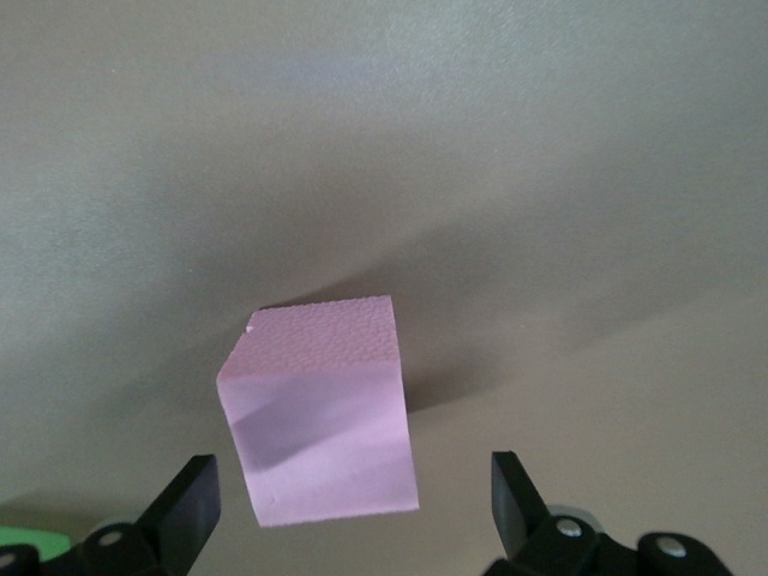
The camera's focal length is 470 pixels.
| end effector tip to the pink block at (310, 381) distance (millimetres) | 38 |
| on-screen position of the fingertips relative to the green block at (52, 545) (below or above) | above |
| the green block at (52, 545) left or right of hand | left |
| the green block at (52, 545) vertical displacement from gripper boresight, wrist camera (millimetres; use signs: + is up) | -78 |
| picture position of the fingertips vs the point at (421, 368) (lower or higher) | lower |
